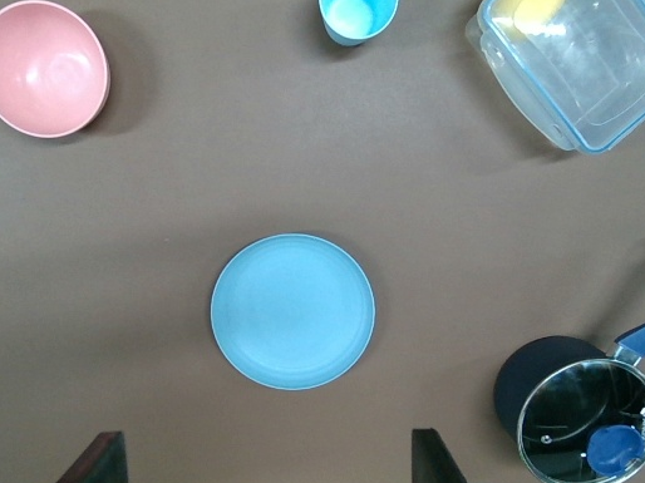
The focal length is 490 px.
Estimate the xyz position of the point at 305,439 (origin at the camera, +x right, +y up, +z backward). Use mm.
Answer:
(-23, -270, -649)

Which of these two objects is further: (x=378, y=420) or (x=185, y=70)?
(x=378, y=420)

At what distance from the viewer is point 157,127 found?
568 millimetres

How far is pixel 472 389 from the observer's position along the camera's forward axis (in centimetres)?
64.6

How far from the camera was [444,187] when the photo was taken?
59.7 centimetres

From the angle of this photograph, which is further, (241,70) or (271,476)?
(271,476)

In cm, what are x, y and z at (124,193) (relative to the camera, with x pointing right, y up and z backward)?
(-23.9, 5.8, -58.0)

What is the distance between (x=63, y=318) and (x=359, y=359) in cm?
38.5

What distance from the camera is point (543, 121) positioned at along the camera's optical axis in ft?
1.801

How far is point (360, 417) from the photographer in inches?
25.44

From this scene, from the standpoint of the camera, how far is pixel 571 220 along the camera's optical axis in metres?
0.611

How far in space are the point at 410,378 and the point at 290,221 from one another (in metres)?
0.261

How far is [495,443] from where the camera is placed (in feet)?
2.173

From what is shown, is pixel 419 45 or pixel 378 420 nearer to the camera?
pixel 419 45

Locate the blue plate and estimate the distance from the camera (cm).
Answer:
[293,311], 61.4 cm

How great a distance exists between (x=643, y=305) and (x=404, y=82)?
1.381 ft

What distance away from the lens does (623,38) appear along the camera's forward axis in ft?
1.751

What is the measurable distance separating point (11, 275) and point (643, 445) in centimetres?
76.9
